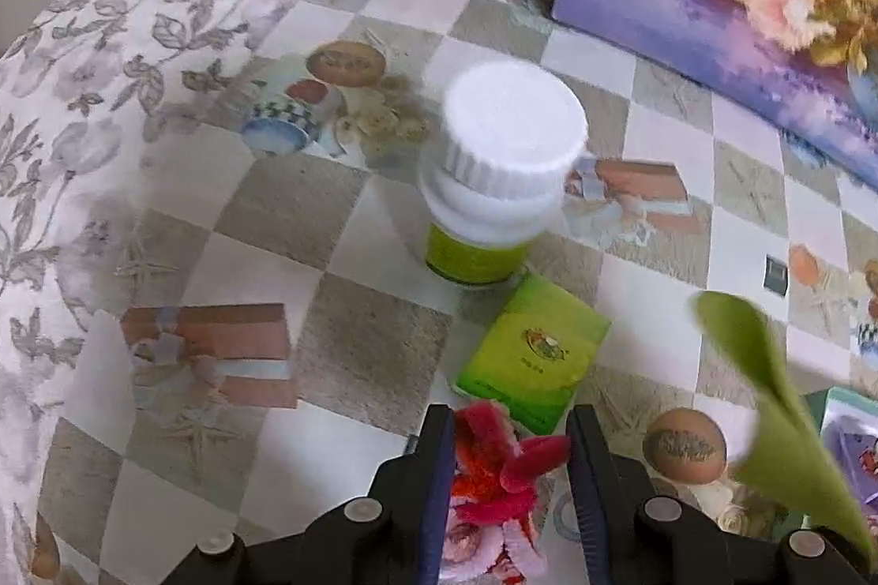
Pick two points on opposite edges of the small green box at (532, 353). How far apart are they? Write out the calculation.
True size ≈ 4.7 cm
Edges: (488, 328), (581, 380)
Apparent size = √((581 − 488)² + (380 − 328)²) = 107 px
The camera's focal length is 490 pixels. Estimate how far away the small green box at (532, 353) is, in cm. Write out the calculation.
Depth = focal length × true size / apparent size = 490 × 4.7 / 107 = 21.5 cm
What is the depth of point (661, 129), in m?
0.304
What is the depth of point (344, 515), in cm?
7.3
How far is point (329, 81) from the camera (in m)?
0.263
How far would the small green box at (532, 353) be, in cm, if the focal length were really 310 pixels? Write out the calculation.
Depth = focal length × true size / apparent size = 310 × 4.7 / 107 = 13.6 cm
